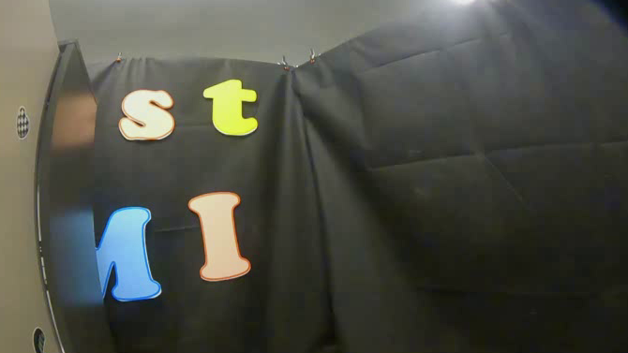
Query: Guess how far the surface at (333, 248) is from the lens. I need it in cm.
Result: About 83.9 cm.
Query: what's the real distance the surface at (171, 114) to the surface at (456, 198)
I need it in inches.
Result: About 35.4 in.
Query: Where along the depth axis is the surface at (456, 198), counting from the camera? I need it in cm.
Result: About 65.9 cm.
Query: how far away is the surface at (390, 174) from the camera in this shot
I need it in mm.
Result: About 783 mm.
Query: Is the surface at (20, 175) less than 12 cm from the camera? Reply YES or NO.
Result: NO.
